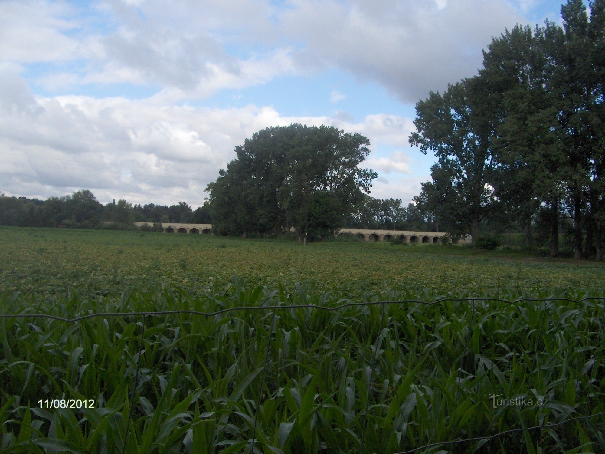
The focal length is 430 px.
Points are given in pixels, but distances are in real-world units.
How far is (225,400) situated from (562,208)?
1115 inches

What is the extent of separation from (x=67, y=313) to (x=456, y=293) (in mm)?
4873

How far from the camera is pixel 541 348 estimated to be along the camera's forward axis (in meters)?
3.72

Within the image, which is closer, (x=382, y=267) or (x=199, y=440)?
(x=199, y=440)

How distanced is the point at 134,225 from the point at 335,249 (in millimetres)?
37947

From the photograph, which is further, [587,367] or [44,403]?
[587,367]

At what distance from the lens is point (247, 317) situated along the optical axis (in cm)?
362

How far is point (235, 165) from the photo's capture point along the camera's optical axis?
50.1 m

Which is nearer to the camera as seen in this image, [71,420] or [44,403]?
[71,420]

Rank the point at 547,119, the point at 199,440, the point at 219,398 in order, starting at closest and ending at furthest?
1. the point at 199,440
2. the point at 219,398
3. the point at 547,119

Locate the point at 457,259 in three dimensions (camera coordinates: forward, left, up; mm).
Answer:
(21641, -7764, -1625)

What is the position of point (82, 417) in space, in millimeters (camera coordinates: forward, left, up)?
(2299, 1170, -1013)

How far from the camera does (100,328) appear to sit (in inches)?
112

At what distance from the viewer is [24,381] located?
248 centimetres

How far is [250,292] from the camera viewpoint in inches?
167

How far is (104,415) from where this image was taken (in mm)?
2033

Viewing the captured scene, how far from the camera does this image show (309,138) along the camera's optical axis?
143 feet

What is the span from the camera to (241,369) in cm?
283

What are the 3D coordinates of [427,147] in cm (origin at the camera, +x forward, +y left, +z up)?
(3341, -967, 610)

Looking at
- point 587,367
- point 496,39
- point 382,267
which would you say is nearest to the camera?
point 587,367

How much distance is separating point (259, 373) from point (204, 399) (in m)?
0.39

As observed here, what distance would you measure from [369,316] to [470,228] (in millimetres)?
31422

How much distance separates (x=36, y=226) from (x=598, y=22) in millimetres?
47761
